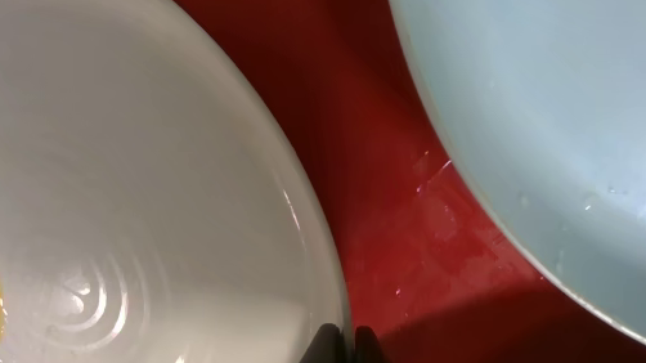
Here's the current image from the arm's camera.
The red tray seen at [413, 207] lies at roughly 99 mm from the camera.
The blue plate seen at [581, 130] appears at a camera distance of 79 mm.
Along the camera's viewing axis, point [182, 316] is 117 mm out.
